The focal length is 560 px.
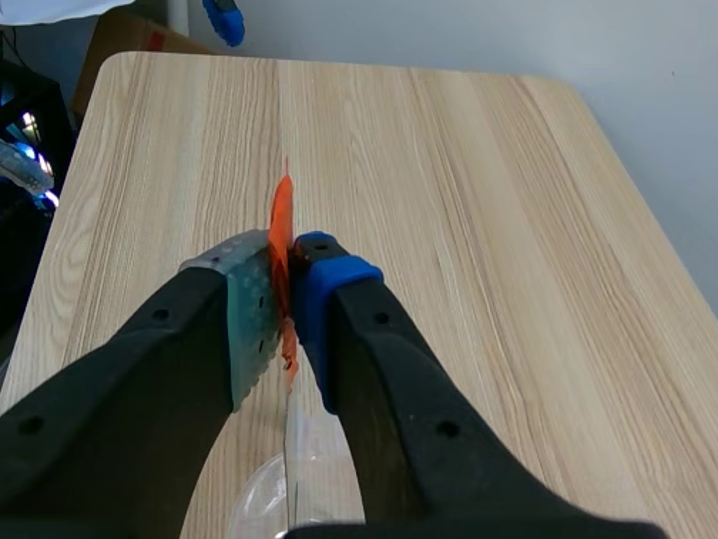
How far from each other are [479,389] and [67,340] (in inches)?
12.41

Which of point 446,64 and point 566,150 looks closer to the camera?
point 566,150

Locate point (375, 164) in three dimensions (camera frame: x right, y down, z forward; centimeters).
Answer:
(1.7, -11.0, 58.2)

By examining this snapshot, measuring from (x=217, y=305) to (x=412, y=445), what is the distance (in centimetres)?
4.6

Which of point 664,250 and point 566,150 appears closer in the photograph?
point 664,250

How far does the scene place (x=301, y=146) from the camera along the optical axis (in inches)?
22.95

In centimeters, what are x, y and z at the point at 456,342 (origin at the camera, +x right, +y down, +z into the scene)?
(8.0, 6.0, 46.4)

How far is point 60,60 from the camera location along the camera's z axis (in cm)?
115.6

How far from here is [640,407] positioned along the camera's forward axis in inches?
17.85

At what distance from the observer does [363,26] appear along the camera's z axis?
0.797 metres

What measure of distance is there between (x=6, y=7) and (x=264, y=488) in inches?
23.54

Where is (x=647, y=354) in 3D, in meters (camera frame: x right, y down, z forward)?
(0.246, 0.072, 0.485)

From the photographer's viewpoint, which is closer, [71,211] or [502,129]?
[71,211]

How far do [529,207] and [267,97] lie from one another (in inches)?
12.28

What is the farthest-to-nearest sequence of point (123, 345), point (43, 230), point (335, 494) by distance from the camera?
1. point (43, 230)
2. point (335, 494)
3. point (123, 345)

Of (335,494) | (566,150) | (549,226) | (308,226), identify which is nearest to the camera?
(335,494)

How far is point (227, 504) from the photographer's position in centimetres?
36.2

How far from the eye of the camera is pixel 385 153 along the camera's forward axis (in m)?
0.594

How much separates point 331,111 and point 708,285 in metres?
0.618

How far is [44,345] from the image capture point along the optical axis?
40.6 cm

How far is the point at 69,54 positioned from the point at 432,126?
907mm

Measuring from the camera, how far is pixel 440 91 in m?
0.680

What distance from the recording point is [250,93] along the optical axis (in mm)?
623
